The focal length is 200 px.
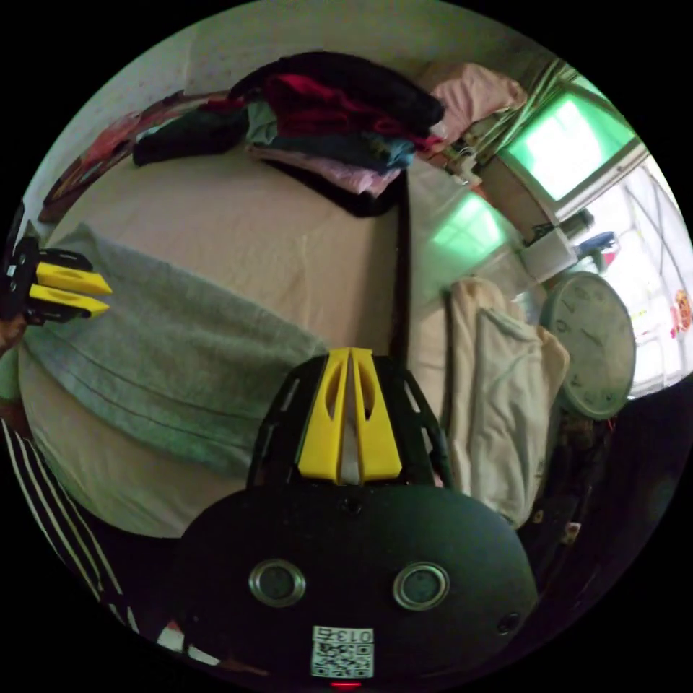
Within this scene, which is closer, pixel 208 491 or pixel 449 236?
pixel 208 491

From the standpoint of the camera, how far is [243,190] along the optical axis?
374mm

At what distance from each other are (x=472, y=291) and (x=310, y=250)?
1.129 feet

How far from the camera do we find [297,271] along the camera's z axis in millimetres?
373

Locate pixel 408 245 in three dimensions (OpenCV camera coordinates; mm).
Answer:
(127, -230, 389)

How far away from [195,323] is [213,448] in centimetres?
19.0

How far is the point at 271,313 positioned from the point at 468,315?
351 millimetres

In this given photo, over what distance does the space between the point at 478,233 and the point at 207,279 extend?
0.766m

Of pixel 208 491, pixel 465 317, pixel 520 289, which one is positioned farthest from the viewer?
pixel 520 289

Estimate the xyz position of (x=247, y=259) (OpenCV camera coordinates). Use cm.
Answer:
(-20.0, -18.4, 34.6)

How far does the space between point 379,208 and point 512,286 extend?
47.5 cm

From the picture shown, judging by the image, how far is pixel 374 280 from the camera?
422 mm

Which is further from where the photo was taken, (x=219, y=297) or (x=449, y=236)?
(x=449, y=236)

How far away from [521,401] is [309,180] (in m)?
0.711

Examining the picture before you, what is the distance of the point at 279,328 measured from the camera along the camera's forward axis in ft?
0.957

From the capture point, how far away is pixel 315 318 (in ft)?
1.189

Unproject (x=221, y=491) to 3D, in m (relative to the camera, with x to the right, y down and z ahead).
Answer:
(-0.199, 0.214, 0.234)

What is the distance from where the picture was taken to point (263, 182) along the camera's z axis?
0.396 meters

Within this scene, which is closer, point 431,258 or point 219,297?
point 219,297

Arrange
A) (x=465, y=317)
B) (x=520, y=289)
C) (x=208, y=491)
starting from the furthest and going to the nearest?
(x=520, y=289)
(x=465, y=317)
(x=208, y=491)

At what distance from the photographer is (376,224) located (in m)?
0.469

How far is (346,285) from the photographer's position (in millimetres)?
398

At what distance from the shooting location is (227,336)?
0.871ft
